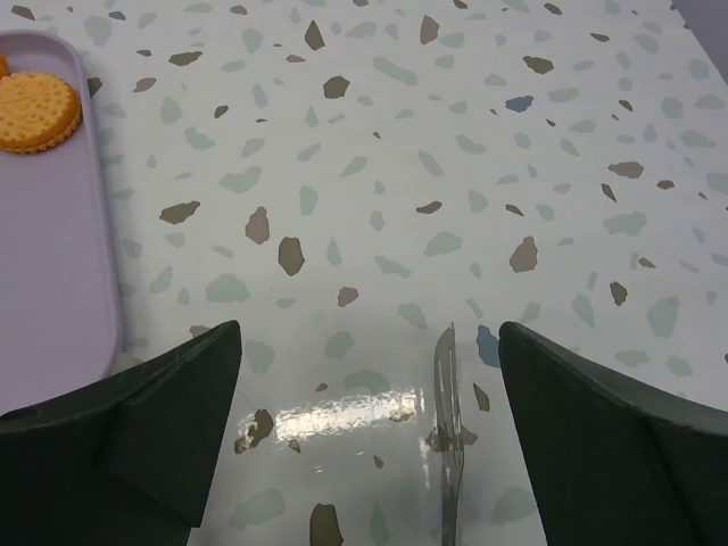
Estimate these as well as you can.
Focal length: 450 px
- the surface at 249,501 camera range: 171 millimetres
- camera proximity the surface at 166,383 vs the surface at 313,502: the surface at 166,383
- the surface at 321,515 depth from viewpoint: 170 millimetres
- the surface at 553,73 distance from lens: 281 millimetres
- distance camera to the surface at 424,196: 235 millimetres
- depth to the surface at 685,148: 264 millimetres
- measured distance the surface at 166,383 to the surface at 424,196: 170 millimetres
